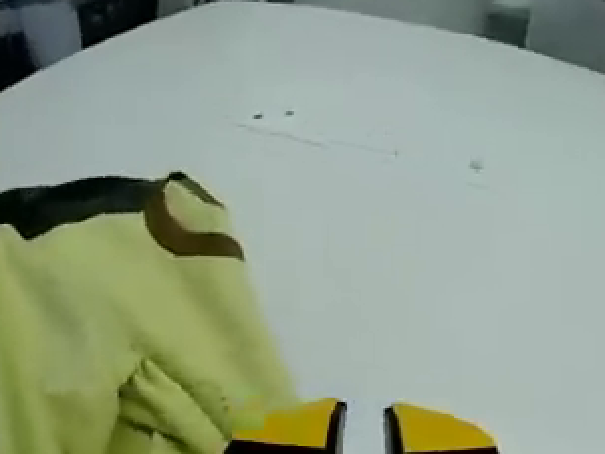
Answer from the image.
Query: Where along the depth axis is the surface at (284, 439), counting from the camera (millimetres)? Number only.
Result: 82
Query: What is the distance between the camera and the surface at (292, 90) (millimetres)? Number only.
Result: 491
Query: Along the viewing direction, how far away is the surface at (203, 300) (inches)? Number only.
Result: 8.7
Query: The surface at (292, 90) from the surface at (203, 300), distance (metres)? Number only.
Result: 0.342
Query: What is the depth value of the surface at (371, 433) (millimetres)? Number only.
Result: 187
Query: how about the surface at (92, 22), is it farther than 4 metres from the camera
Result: no
